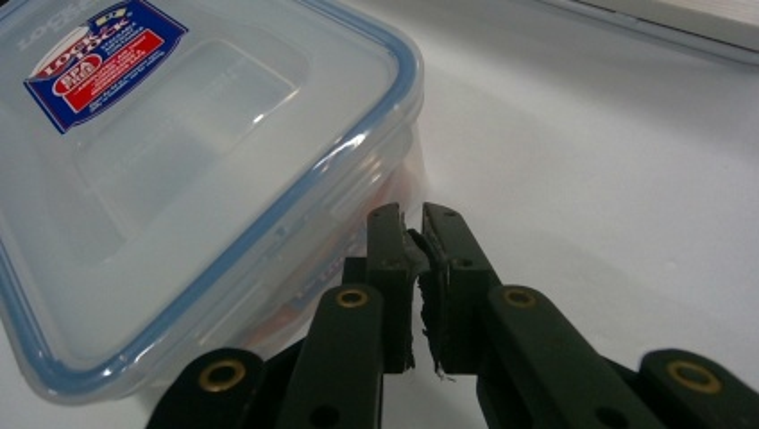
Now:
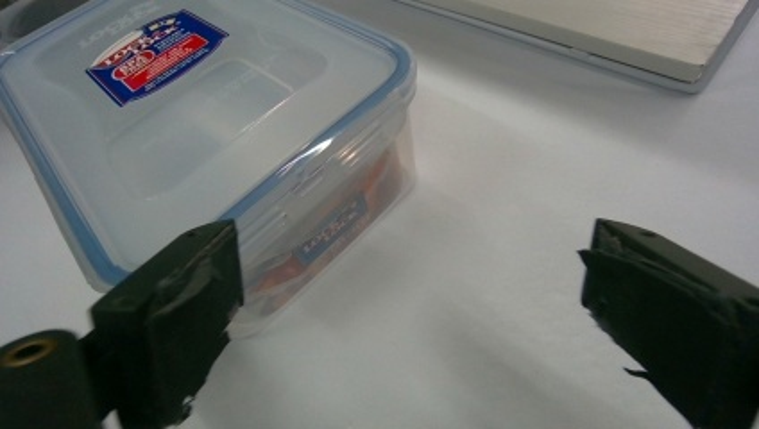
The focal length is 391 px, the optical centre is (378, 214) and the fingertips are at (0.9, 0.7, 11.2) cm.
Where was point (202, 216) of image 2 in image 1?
[171, 279]
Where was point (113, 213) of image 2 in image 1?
[57, 283]
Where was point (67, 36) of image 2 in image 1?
[6, 34]
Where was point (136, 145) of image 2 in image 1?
[84, 187]
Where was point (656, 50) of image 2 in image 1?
[725, 13]
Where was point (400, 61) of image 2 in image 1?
[402, 63]
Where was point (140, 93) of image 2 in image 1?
[84, 115]
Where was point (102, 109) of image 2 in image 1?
[43, 136]
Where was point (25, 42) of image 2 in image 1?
out of view
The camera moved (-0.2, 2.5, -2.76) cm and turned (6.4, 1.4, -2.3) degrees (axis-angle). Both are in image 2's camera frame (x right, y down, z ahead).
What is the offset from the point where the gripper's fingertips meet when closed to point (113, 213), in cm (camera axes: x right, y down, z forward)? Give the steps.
Match in image 1: (57, 283)
Lens distortion: small
Corrected for the turn = (57, 283) rotated by (-6.4, -1.4, 2.3) degrees = (29, 317)
Shift in y = 317 − 213 = 104 px
Pixels from centre = 317 − 214 = 103 px
Depth = (focal length × move down − pixels from centre × move ahead) ÷ shift = (391 × 2.5 − 103 × (-2.76)) ÷ 104 = (977.5 − (-284.28)) ÷ 104 = 1261.78 ÷ 104 = 12.1 cm
Right of the camera = (x − centre x) × depth ÷ focal length = (113 − 378) × 12.1 ÷ 391 = -8.2 cm
Down from the camera = (y − centre y) × depth ÷ focal length = (213 − 214) × 12.1 ÷ 391 = 0.0 cm
Offset = (right, down, depth) − fingertips = (-8.2, 0.0, 12.1) − (0.9, 0.7, 11.2) = (-9.1, -0.7, 0.9) cm
Would closing now pinch that exact spot? no
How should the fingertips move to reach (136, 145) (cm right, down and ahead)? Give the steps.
Match in image 1: (84, 187)
Lens distortion: small
Corrected for the turn = (84, 187) rotated by (-6.4, -1.4, 2.3) degrees = (70, 218)
Shift in y = 218 − 145 = 73 px
Pixels from centre = 218 − 214 = 4 px
Depth = (focal length × move down − pixels from centre × move ahead) ÷ shift = (391 × 2.5 − 4 × (-2.76)) ÷ 73 = (977.5 − (-11.04)) ÷ 73 = 988.54 ÷ 73 = 13.5 cm
Right of the camera = (x − centre x) × depth ÷ focal length = (136 − 378) × 13.5 ÷ 391 = -8.4 cm
Down from the camera = (y − centre y) × depth ÷ focal length = (145 − 214) × 13.5 ÷ 391 = -2.4 cm
Offset = (right, down, depth) − fingertips = (-8.4, -2.4, 13.5) − (0.9, 0.7, 11.2) = (-9.3, -3.1, 2.3) cm
Would closing now pinch that exact spot? no
